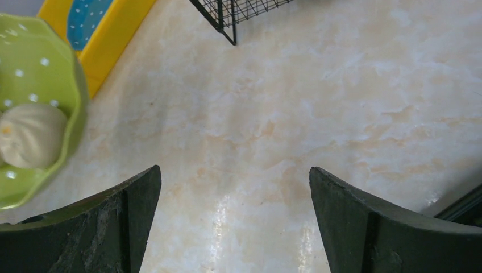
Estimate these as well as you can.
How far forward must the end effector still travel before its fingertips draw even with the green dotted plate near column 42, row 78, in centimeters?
11.4 cm

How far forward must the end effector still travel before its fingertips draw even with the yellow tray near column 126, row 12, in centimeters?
36.0 cm

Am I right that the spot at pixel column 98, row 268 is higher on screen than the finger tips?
no

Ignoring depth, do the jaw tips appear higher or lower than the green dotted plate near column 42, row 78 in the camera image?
lower

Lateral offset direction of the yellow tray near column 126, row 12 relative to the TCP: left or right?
left

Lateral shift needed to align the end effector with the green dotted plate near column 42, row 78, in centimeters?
left 18.6 cm

